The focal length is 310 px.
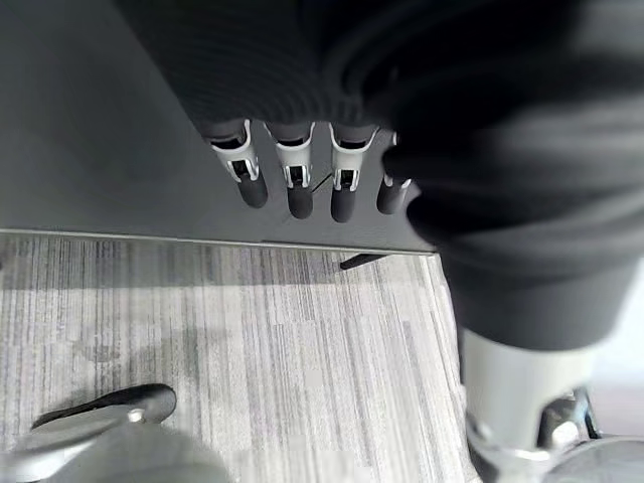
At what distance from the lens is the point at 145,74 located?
0.652 feet

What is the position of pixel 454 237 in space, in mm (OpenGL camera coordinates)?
(27, 5, -67)

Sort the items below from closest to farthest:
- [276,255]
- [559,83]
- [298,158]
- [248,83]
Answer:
[559,83]
[248,83]
[298,158]
[276,255]

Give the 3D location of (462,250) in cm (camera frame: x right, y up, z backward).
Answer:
(2.9, 0.2, -6.7)

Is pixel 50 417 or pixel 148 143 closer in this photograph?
pixel 148 143

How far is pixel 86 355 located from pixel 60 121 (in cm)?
42.6

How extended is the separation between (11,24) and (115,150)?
0.118 meters

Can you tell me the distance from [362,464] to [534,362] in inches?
29.03

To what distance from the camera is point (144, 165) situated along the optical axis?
0.289 meters

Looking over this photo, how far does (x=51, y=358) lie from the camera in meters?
0.487

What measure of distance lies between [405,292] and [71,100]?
789 millimetres

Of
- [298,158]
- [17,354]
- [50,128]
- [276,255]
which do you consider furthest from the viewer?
[276,255]

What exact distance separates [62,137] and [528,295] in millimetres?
326

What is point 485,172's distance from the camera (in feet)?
0.174

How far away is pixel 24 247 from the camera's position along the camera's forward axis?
0.504 metres

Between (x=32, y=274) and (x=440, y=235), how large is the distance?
2.155 feet

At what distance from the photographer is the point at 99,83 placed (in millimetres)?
201

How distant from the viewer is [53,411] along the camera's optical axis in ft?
1.554

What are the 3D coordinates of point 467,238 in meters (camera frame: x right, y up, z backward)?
(0.029, 0.004, -0.065)

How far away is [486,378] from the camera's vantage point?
104 millimetres

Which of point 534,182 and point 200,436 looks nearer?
point 534,182

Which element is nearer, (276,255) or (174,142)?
(174,142)

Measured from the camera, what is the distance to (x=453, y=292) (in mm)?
89
